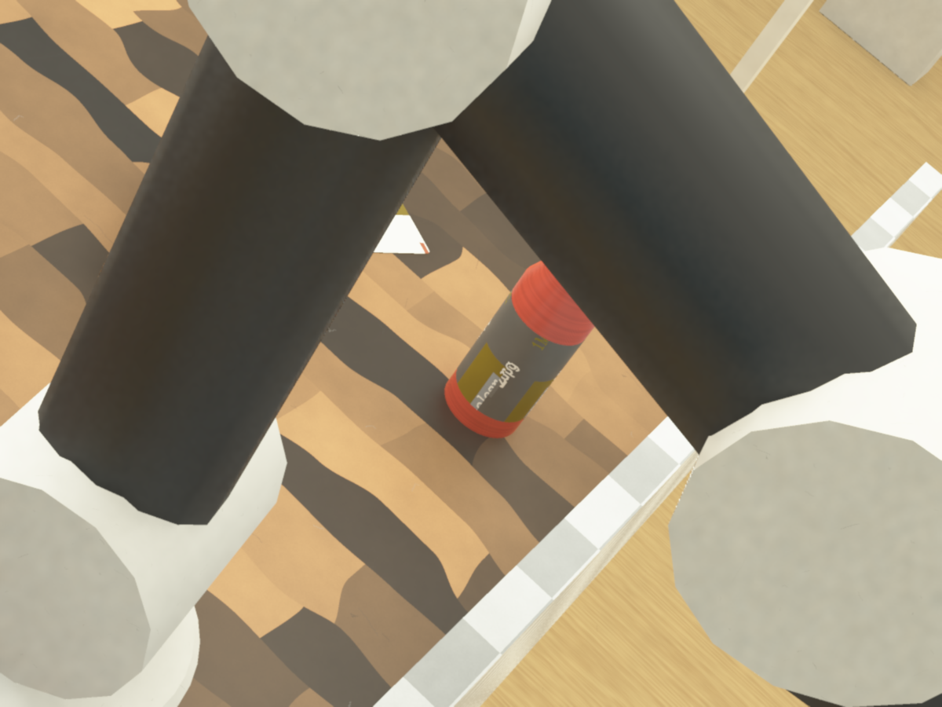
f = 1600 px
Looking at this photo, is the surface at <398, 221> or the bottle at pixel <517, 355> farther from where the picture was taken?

the surface at <398, 221>

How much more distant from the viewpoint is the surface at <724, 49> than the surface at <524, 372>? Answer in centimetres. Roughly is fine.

approximately 259 centimeters

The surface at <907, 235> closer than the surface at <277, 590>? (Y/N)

N

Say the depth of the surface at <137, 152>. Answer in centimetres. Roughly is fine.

approximately 97 centimeters

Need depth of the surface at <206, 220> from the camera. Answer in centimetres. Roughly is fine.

approximately 50 centimeters

